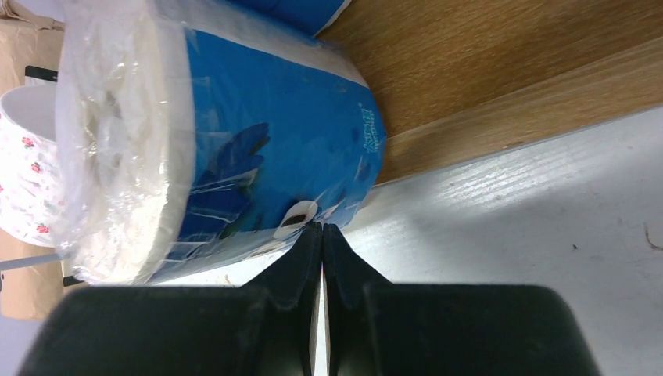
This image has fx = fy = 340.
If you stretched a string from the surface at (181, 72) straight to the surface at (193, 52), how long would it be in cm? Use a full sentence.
The straight-line distance between the surface at (181, 72) and the surface at (193, 52) is 0.7 centimeters.
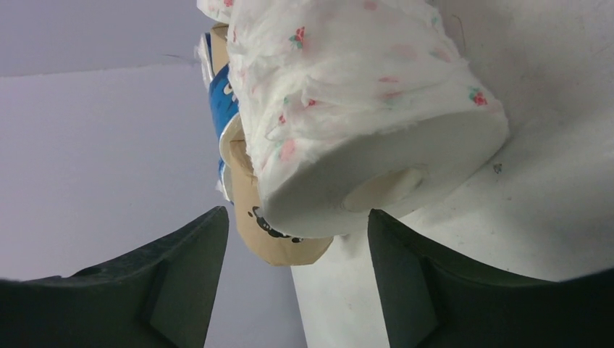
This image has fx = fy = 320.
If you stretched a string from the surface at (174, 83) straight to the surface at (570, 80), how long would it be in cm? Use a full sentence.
The straight-line distance between the surface at (174, 83) and the surface at (570, 80) is 76.6 centimeters.
